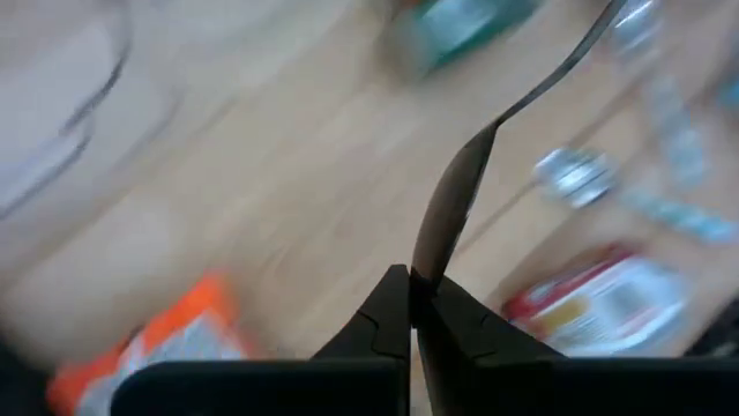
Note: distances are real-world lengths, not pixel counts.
What's the straight distance from point (531, 121) over to point (178, 260)? My estimate is 0.282 metres.
Okay, how far behind point (178, 260) does point (531, 121) sit? Around 0.054 metres deeper.
Could you figure out which of point (72, 31) and point (501, 143) is farther away? Point (501, 143) is the farther one.
